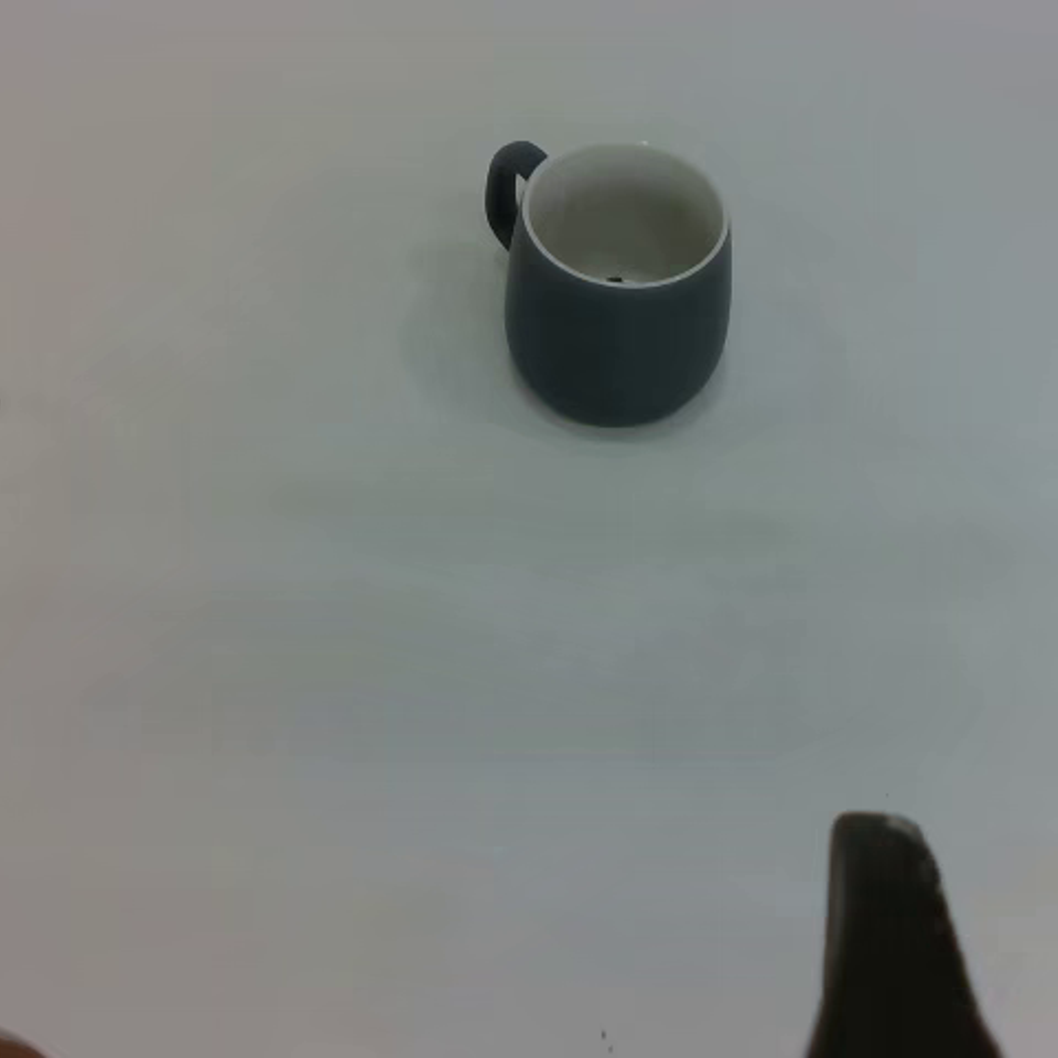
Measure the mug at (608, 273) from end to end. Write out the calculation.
Physical size ≈ 10.9 cm
Endpoints: (608, 146), (608, 424)
Apparent size = 424 - 146 = 278 px
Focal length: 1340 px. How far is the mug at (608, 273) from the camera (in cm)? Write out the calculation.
Depth = focal length * physical size / apparent size = 1340 * 10.9 / 278 = 52.5 cm
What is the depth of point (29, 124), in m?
0.606
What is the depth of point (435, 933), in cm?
45.4
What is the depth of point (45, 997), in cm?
43.4
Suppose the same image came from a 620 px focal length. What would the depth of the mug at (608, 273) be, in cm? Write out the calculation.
Depth = focal length * physical size / apparent size = 620 * 10.9 / 278 = 24.3 cm
